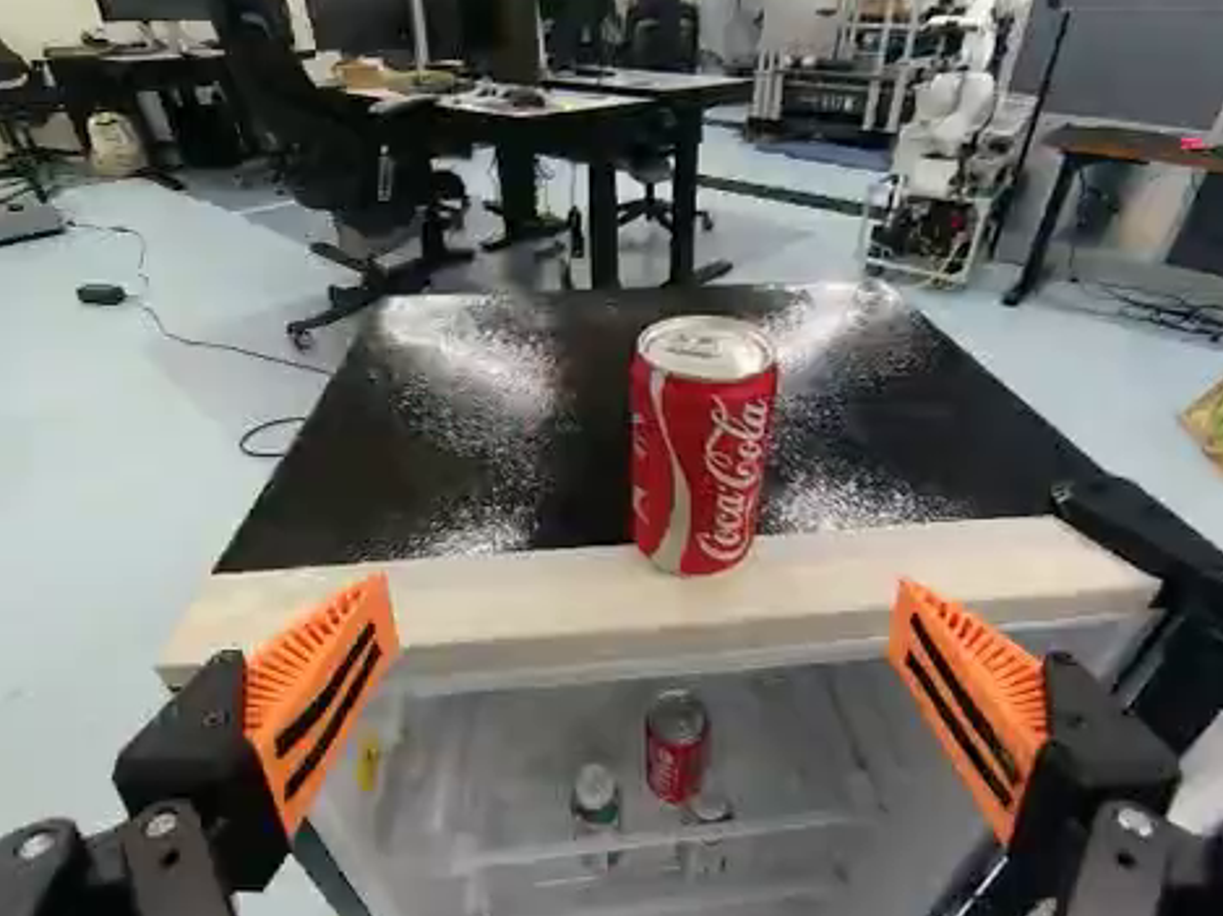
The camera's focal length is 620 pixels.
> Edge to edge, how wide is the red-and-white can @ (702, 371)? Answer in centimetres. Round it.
I'd say 5 centimetres.
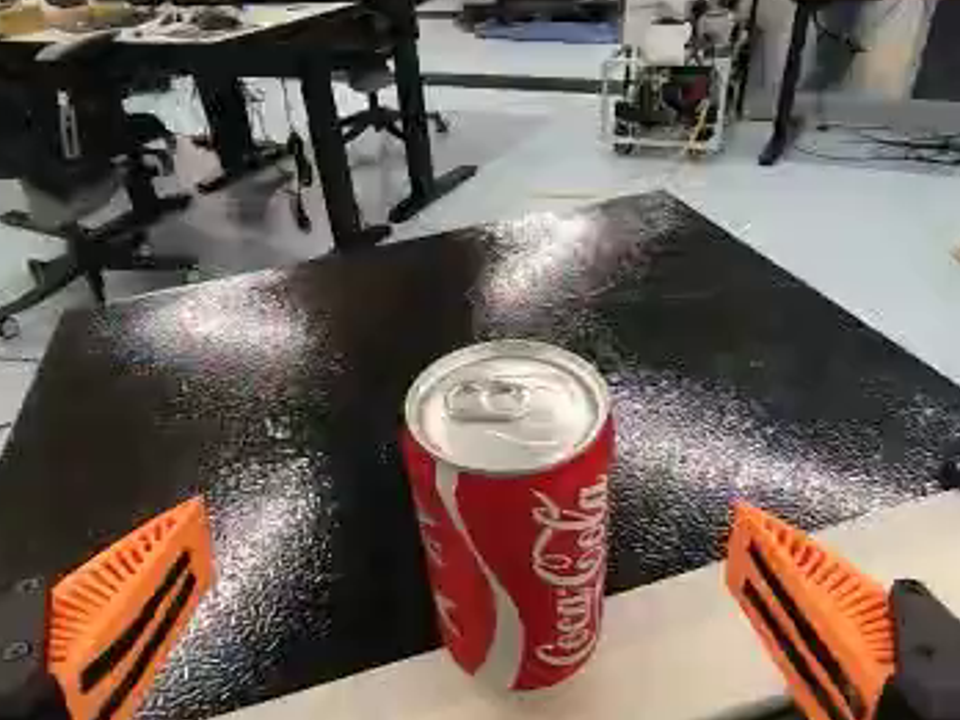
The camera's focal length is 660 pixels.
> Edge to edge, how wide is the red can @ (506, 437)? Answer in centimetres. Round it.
I'd say 5 centimetres.
